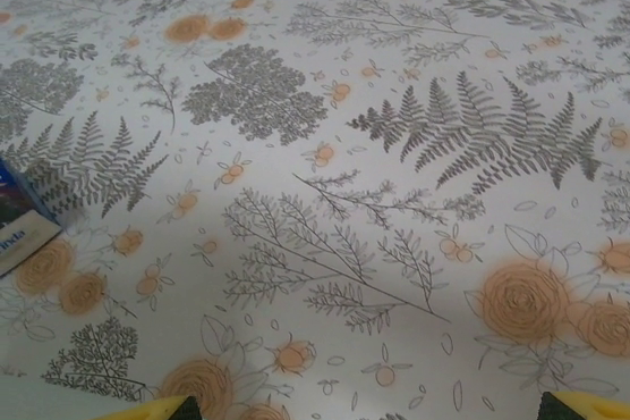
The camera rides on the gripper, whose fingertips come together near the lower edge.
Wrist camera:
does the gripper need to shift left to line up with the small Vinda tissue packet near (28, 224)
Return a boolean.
True
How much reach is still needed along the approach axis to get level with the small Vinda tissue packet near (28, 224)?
7.3 inches.
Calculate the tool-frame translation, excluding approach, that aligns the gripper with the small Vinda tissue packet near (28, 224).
8.3 inches to the left and 1.2 inches down.
